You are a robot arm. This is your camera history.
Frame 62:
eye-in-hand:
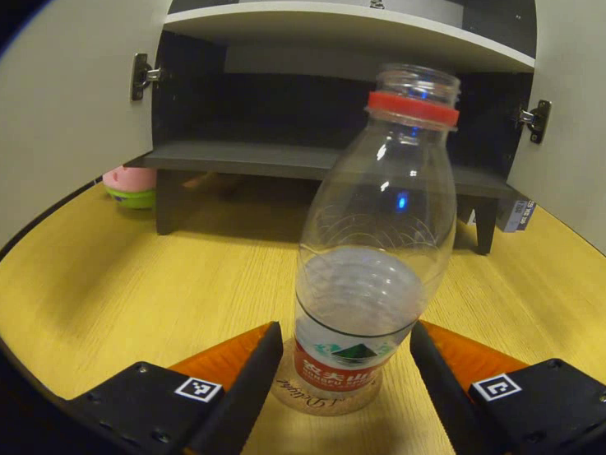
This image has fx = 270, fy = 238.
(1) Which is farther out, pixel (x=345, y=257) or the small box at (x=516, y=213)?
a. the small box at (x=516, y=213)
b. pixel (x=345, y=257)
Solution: a. the small box at (x=516, y=213)
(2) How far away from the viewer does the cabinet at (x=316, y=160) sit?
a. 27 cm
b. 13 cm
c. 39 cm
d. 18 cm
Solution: a. 27 cm
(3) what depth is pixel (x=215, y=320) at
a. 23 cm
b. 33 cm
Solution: a. 23 cm
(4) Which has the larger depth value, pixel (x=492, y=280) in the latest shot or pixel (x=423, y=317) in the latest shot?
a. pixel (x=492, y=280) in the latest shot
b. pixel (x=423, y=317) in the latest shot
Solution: a. pixel (x=492, y=280) in the latest shot
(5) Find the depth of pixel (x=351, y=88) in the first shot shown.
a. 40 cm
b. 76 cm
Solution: a. 40 cm
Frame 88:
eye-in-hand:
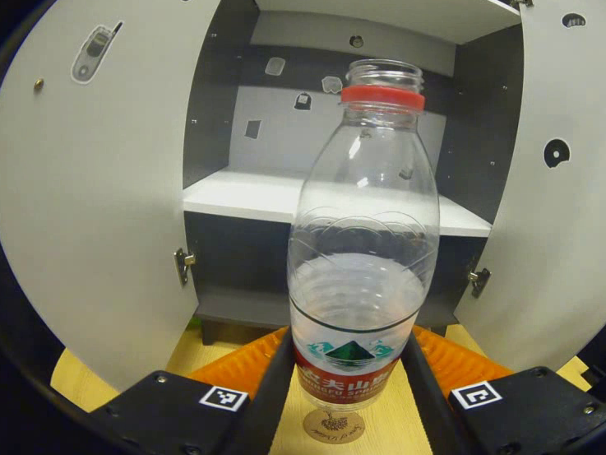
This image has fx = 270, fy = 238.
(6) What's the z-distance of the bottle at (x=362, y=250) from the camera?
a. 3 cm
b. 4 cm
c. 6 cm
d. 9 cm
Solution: d. 9 cm
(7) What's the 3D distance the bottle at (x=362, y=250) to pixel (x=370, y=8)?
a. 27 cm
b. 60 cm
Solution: b. 60 cm
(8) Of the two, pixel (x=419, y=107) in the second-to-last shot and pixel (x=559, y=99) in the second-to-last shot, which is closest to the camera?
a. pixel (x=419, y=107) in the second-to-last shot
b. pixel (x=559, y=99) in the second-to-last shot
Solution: a. pixel (x=419, y=107) in the second-to-last shot
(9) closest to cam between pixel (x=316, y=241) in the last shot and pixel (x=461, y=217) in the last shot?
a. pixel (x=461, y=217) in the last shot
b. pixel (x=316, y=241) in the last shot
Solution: b. pixel (x=316, y=241) in the last shot
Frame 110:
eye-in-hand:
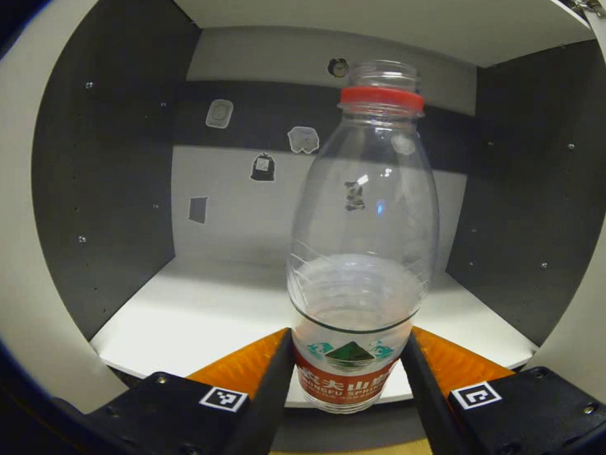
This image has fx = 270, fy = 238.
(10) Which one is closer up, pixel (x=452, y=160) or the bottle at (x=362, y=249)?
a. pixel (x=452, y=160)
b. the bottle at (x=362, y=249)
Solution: b. the bottle at (x=362, y=249)
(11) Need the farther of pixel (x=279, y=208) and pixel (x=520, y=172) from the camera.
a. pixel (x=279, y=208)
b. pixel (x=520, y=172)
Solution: a. pixel (x=279, y=208)
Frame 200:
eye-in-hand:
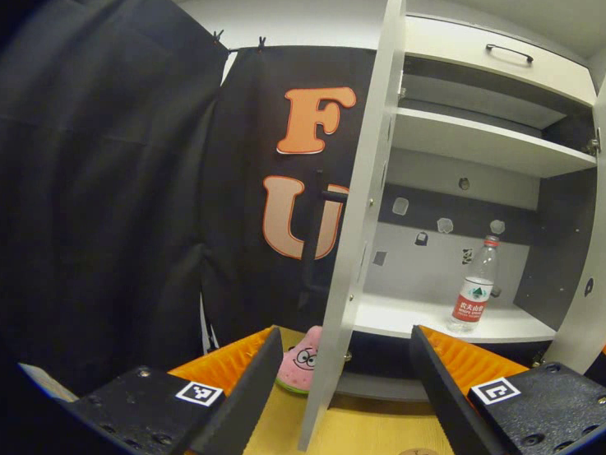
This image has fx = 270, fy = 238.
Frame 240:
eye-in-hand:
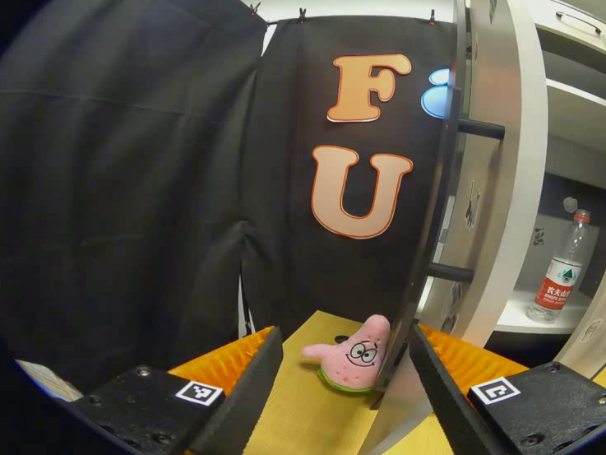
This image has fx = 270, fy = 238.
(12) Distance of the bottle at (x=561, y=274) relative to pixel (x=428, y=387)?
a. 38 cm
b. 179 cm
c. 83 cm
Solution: a. 38 cm
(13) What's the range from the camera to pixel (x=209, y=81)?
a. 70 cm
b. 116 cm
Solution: a. 70 cm
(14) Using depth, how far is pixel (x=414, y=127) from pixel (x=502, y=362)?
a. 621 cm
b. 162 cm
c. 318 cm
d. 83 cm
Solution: d. 83 cm
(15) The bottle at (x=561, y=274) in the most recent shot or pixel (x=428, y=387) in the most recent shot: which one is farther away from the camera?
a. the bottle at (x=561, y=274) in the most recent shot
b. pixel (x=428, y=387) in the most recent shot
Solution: a. the bottle at (x=561, y=274) in the most recent shot
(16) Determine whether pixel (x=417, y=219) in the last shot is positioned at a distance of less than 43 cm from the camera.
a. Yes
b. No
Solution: b. No
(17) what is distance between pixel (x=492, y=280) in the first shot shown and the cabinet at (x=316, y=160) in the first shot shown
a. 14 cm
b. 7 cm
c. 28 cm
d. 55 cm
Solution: c. 28 cm
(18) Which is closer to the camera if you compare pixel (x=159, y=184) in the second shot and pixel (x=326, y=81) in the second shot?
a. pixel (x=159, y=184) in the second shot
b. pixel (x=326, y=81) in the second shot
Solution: a. pixel (x=159, y=184) in the second shot
